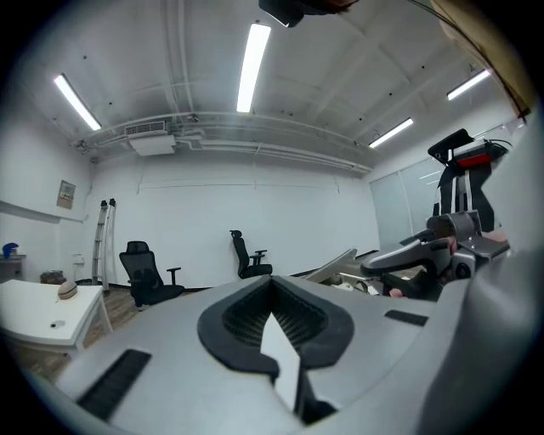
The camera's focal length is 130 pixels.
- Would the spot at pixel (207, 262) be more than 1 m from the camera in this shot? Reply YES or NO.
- YES
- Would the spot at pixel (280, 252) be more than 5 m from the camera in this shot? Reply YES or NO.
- NO
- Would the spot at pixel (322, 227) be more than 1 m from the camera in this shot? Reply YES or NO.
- YES
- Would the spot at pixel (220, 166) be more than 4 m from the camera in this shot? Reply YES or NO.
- NO
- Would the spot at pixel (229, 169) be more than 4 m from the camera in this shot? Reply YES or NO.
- NO
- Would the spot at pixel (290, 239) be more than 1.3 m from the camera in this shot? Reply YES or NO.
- YES
